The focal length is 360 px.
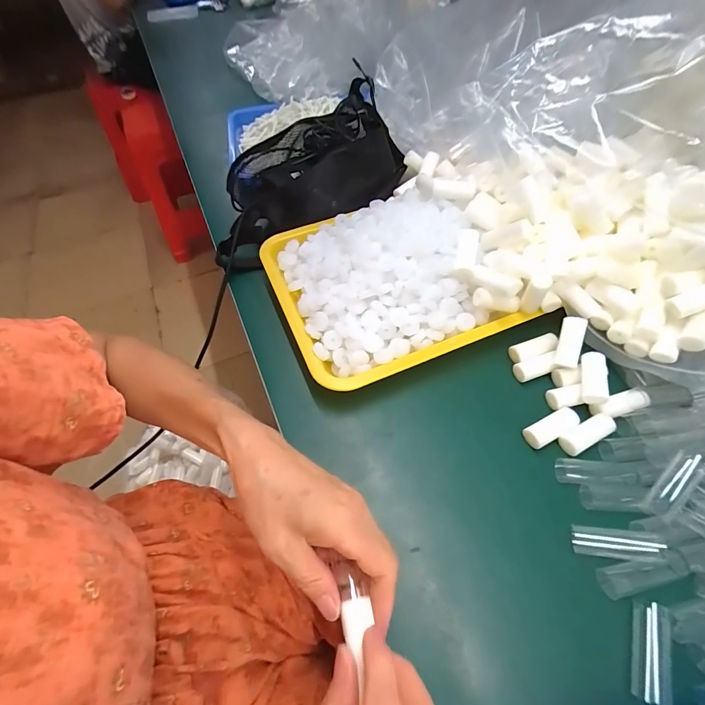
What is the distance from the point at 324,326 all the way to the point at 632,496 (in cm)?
31.9

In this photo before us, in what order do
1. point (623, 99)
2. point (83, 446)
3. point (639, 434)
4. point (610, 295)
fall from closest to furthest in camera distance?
point (83, 446), point (639, 434), point (610, 295), point (623, 99)

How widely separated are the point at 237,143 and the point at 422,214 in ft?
1.403

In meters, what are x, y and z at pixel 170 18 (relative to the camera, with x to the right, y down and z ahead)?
(-0.577, -1.057, 1.151)

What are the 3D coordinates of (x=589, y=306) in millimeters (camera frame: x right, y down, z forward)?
(245, -48, 376)

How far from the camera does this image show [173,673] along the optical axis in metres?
0.303

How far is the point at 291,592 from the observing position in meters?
0.418

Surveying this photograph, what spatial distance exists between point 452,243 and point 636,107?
0.294 m

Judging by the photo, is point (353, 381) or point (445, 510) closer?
point (445, 510)

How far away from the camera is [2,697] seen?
16.9cm

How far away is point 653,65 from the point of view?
368 mm

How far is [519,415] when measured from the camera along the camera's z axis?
364mm

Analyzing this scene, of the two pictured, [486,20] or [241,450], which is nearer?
[241,450]

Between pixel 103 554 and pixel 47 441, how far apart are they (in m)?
0.092

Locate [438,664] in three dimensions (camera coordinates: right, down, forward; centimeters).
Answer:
(6.2, 22.5, 26.2)

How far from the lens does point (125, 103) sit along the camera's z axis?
1.459 meters

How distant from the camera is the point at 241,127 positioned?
0.725 m

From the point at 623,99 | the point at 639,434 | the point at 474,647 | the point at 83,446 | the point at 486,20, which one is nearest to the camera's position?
the point at 474,647

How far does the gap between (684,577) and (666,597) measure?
21 mm

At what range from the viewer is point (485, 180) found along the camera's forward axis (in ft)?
1.397

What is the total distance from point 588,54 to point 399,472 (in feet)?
1.535

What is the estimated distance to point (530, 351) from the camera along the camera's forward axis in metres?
0.397
